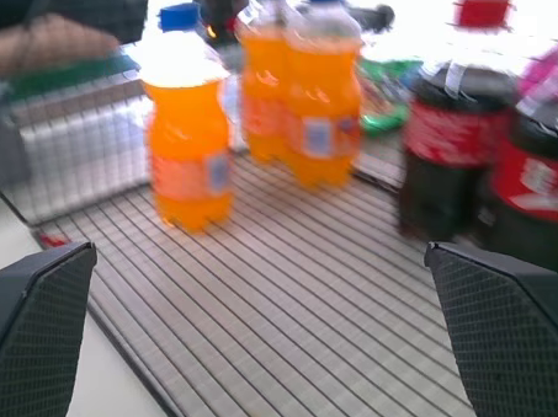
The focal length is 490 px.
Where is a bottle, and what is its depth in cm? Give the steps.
Pixel: (185, 75)
Edges: (177, 5), (200, 231)
Span in the image = sqrt((200 - 177)^2 + (231 - 5)^2) = 227 px
Real span ≈ 16.1 cm
Depth = focal length * real span / span in the image = 490 * 16.1 / 227 = 34.8 cm
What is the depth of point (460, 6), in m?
0.283
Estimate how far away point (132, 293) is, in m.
0.327
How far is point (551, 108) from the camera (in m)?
0.243
